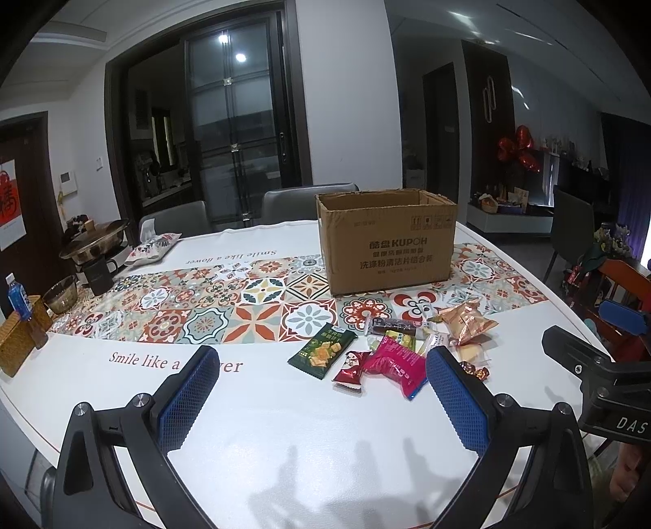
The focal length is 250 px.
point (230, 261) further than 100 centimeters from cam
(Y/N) N
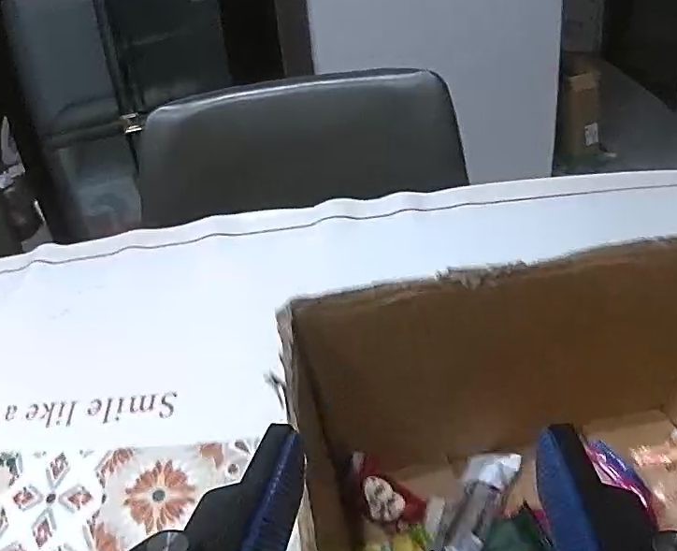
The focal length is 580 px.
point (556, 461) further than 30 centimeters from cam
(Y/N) N
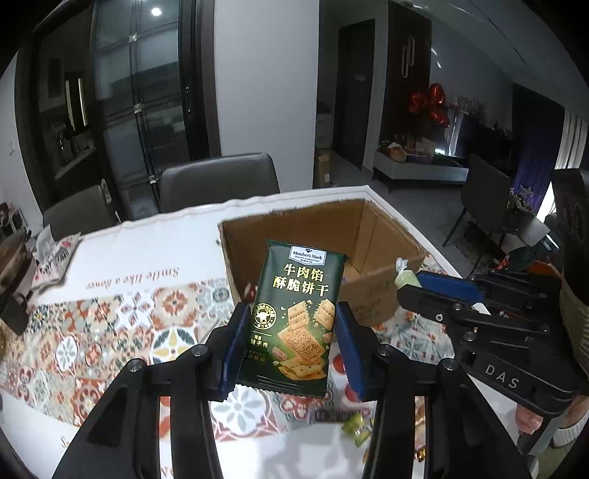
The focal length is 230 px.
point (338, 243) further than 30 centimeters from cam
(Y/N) Y
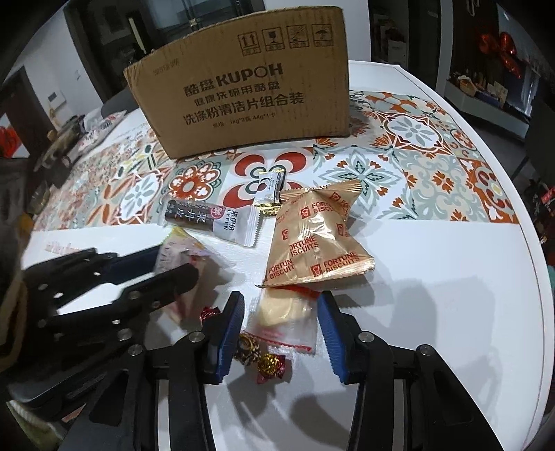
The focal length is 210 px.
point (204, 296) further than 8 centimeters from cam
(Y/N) Y
